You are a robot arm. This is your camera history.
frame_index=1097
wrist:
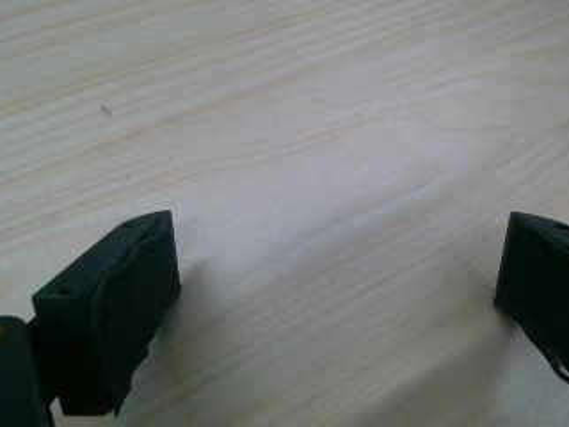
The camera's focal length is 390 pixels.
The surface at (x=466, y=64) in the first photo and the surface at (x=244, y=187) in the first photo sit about 0.092 m from each other.
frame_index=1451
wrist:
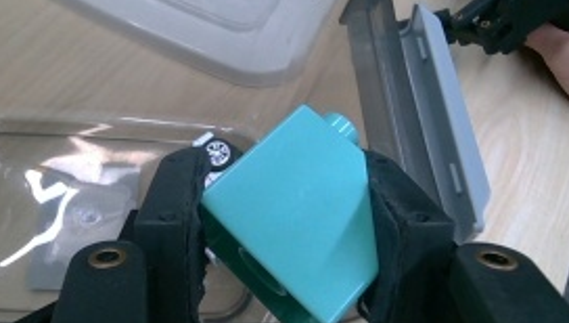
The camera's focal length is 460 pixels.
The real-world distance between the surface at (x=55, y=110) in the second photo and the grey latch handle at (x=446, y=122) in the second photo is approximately 0.221 m.
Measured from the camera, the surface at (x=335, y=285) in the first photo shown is 0.101 m away.
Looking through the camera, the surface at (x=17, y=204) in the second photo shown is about 0.230 m away.
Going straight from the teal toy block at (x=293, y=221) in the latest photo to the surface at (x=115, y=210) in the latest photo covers 0.179 m.
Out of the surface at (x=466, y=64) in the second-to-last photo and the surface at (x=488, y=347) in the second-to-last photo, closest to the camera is the surface at (x=488, y=347) in the second-to-last photo.
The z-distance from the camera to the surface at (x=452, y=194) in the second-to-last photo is 0.111 m.
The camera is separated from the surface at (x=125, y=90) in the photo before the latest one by 0.138 m.
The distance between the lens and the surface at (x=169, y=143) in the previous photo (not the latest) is 0.125 m.
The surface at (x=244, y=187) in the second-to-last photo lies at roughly 0.116 m from the camera.
